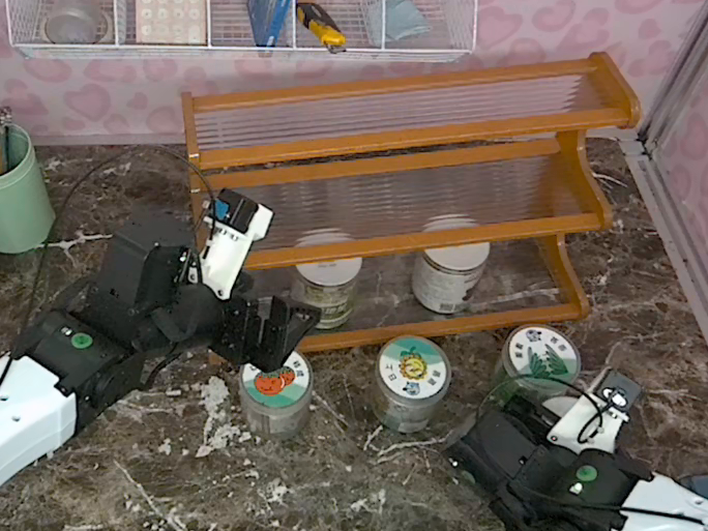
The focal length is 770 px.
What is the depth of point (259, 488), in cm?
88.4
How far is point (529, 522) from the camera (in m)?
0.637
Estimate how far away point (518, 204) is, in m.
1.140
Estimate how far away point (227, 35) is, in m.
1.009
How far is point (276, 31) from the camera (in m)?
0.945
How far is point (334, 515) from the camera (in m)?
0.862
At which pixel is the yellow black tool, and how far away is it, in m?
(322, 27), 0.948 m
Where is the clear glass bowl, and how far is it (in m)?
(72, 25), 0.972 m
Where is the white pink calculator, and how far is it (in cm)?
(173, 4), 96.1 cm
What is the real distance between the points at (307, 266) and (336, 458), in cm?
22.5
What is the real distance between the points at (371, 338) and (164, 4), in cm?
49.3
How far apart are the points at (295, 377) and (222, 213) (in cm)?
28.2
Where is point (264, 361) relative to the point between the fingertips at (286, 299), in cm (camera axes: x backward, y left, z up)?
8.8, 2.4, -4.4
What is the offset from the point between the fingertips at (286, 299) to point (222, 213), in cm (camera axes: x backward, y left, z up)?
9.5, 6.1, 8.7
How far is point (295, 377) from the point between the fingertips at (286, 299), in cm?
14.3
